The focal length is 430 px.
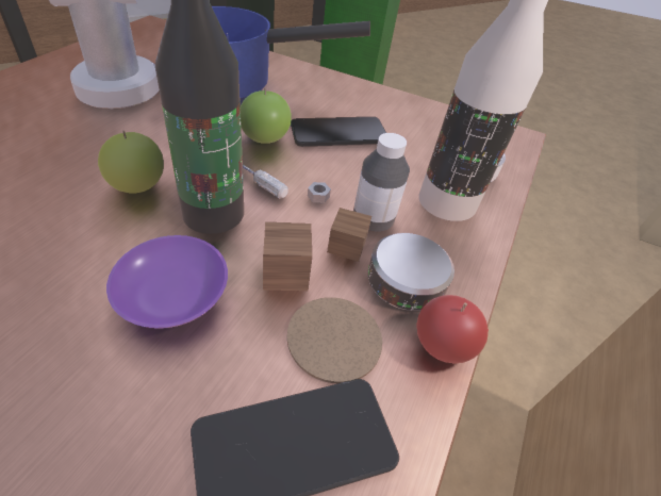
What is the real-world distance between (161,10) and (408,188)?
1751 mm

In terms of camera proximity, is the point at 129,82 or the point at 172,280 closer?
the point at 172,280

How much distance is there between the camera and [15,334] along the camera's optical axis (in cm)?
37.4

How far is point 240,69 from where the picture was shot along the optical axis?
0.678 m

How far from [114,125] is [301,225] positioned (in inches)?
15.28

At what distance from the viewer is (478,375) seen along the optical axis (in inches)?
50.20

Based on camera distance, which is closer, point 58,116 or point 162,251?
point 162,251

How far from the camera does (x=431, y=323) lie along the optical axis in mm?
385

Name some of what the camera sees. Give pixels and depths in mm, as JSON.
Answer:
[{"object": "block", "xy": [348, 234], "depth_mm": 462}, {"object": "phone", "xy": [336, 131], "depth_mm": 656}, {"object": "nut", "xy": [318, 192], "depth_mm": 562}]

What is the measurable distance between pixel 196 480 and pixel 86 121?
550 mm

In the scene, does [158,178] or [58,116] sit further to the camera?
[58,116]

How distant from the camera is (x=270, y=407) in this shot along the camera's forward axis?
13.90 inches

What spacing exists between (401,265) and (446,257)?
5.2 cm

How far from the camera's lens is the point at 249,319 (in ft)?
1.367

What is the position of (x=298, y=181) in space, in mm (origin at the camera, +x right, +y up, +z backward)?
(-44, 91, -574)

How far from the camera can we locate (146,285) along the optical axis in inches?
16.70

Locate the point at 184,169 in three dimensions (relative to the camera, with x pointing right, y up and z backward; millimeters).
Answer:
(-150, 81, -426)

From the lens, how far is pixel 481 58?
0.424 meters
